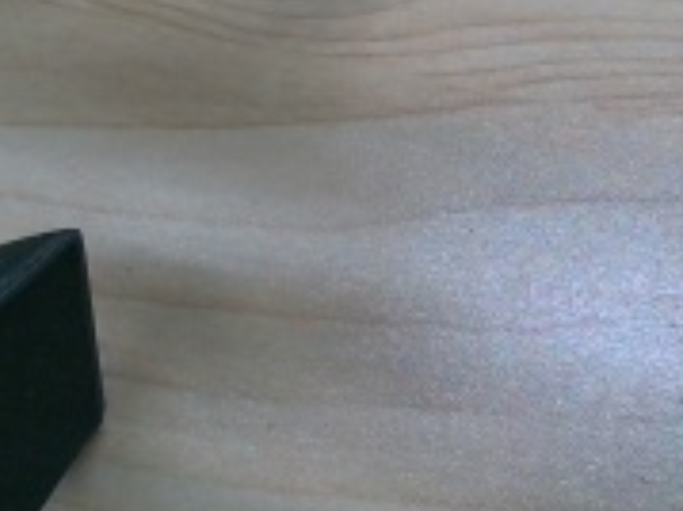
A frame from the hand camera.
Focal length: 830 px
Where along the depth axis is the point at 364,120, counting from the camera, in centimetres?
About 15.2 centimetres
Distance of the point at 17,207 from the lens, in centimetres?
About 15.2 centimetres
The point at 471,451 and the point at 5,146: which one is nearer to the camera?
The point at 471,451
